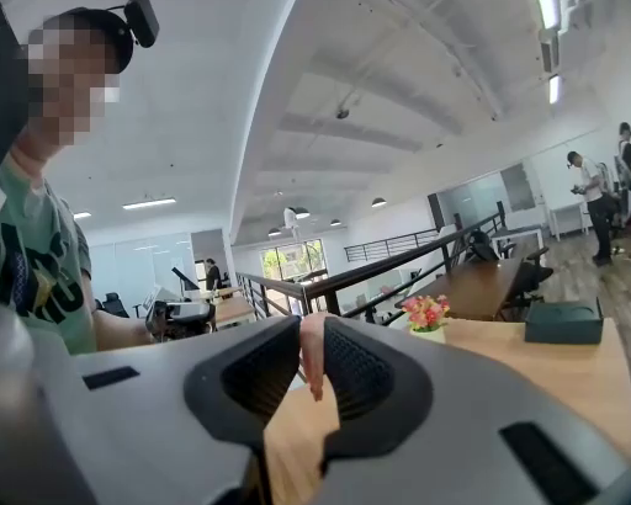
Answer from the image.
1. Give me the difference in range between pixel 470,141 and pixel 401,68, the first being farther.
2.07 m
2. How far into the scene is pixel 208,245, counting from the camera?
5.24 m
3. Which is closer to the camera if you compare pixel 434,187 and pixel 179,243?
pixel 179,243
4. Estimate the true distance between pixel 452,291 and pixel 470,141.
5.94 m
5. Camera-to-pixel 355,143 range?
4.30 m
